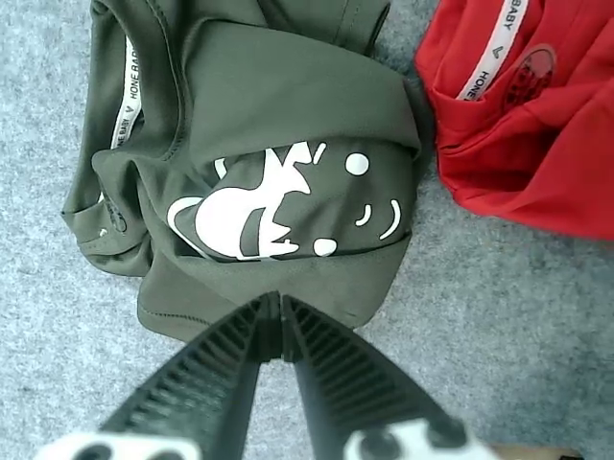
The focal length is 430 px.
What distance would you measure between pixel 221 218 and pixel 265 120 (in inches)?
1.89

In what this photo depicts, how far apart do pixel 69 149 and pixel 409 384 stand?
241 mm

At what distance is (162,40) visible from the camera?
20.5 cm

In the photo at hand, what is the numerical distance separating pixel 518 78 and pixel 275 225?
4.93 inches

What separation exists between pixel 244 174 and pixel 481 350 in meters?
0.157

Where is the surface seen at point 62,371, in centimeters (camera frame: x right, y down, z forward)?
(-15.6, 9.0, 27.9)

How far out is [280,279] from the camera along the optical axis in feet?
0.672

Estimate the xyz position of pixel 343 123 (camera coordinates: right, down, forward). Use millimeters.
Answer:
(16, -45, 181)

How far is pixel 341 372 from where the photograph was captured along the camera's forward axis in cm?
9.7

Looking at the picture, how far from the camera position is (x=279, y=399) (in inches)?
10.20

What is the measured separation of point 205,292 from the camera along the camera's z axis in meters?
0.234

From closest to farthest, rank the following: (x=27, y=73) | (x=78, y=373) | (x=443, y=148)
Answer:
(x=443, y=148)
(x=27, y=73)
(x=78, y=373)

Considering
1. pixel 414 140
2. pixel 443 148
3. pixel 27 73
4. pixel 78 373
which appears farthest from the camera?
pixel 78 373

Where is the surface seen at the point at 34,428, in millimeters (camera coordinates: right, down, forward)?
(-181, 133, 288)

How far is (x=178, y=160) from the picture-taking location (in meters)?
0.232

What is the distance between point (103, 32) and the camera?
0.640 feet

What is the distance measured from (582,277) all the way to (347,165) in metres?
0.140

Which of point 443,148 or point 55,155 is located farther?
point 55,155

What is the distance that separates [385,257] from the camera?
0.207 meters

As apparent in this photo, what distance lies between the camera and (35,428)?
0.946 feet

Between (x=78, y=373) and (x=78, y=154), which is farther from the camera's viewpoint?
(x=78, y=373)

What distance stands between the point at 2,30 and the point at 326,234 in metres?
0.223

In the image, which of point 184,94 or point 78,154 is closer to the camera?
point 184,94
